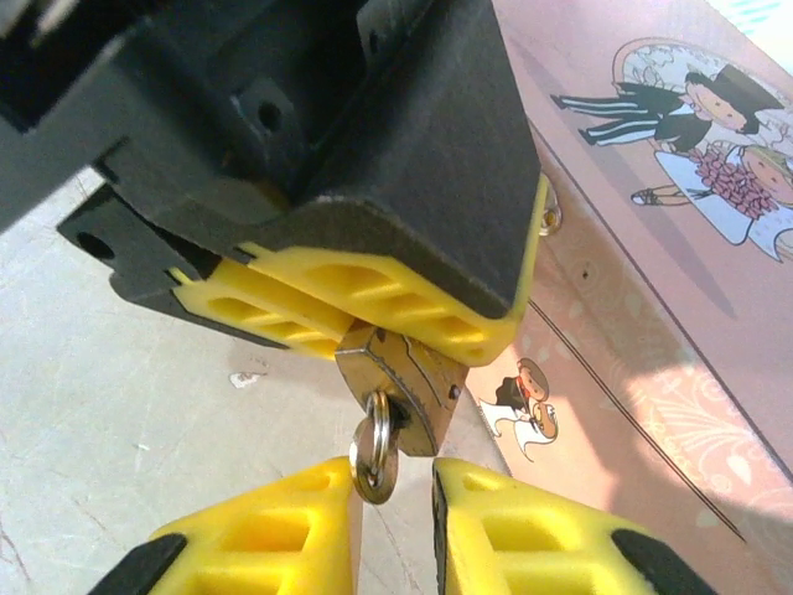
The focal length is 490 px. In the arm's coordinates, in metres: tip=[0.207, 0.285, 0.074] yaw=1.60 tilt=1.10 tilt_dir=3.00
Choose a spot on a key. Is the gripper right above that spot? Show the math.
Key: at (373, 458)
Spot straight below the gripper: (398, 482)
Error right in the picture ~ -0.007 m
Error up in the picture ~ 0.002 m
Picture right, in the arm's axes = (cos(yaw), sin(yaw)) = (cos(1.60), sin(1.60)) = (-0.029, 1.000)
Picture up, in the arm's axes = (-sin(yaw), cos(yaw)) = (-1.000, -0.029)
Move = error right * picture right + error up * picture up = -0.007 * (-0.029, 1.000) + 0.002 * (-1.000, -0.029) = (-0.002, -0.007) m
Target = tip + move = (0.207, 0.285) + (-0.002, -0.007) = (0.205, 0.278) m
Length of the move = sqrt((-0.002)**2 + (-0.007)**2) = 0.007 m
Lined up (within 0.02 m)? 0.007 < 0.02, so yes
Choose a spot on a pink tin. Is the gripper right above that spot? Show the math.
Pink tin: at (669, 248)
Spot straight below the gripper: (398, 482)
Error right in the picture ~ 0.066 m
Error up in the picture ~ 0.055 m
Picture right, in the arm's axes = (cos(yaw), sin(yaw)) = (cos(1.60), sin(1.60)) = (-0.029, 1.000)
Picture up, in the arm's axes = (-sin(yaw), cos(yaw)) = (-1.000, -0.029)
Move = error right * picture right + error up * picture up = 0.066 * (-0.029, 1.000) + 0.055 * (-1.000, -0.029) = (-0.057, 0.064) m
Target = tip + move = (0.207, 0.285) + (-0.057, 0.064) = (0.150, 0.349) m
Length of the move = sqrt((-0.057)**2 + 0.064**2) = 0.086 m
Lined up (within 0.02 m)? 0.086 >= 0.02, so no
